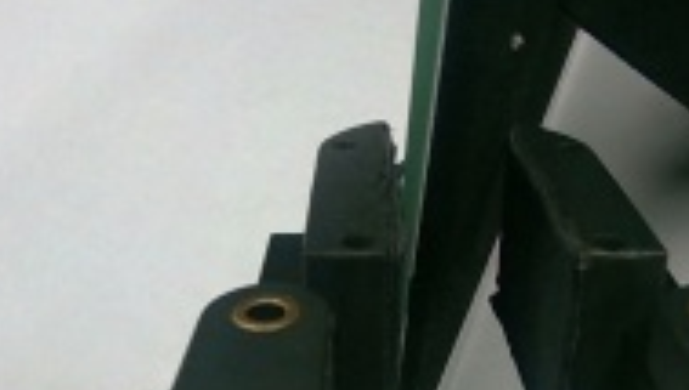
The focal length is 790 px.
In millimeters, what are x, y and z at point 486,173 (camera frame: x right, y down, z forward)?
(19, -3, 102)

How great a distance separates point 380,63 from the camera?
0.820ft

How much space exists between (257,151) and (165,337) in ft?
0.21

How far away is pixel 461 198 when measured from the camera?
3.87 inches

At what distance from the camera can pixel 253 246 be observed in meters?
0.21

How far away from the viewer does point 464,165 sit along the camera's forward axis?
9.7 centimetres

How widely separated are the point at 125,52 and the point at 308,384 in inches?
9.37

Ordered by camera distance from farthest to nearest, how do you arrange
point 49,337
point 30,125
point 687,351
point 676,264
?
point 30,125 > point 49,337 > point 676,264 > point 687,351

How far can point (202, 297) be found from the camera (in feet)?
0.65

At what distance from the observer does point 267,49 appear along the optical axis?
268mm

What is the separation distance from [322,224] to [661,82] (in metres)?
0.09

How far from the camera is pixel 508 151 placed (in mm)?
104

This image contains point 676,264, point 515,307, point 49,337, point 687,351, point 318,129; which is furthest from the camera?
point 318,129

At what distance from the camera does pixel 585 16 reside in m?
0.13

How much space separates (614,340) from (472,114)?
31 millimetres

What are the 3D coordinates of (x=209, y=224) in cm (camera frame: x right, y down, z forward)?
(-3.6, 0.8, 21.7)

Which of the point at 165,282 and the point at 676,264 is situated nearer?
the point at 676,264

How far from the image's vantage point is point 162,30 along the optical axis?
0.29 meters

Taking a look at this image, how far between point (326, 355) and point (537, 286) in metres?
0.03

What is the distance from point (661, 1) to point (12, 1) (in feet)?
0.88

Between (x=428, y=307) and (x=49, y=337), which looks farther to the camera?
(x=49, y=337)

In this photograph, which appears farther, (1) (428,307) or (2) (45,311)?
(2) (45,311)

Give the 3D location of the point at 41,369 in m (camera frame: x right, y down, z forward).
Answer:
(-0.073, 0.043, 0.195)
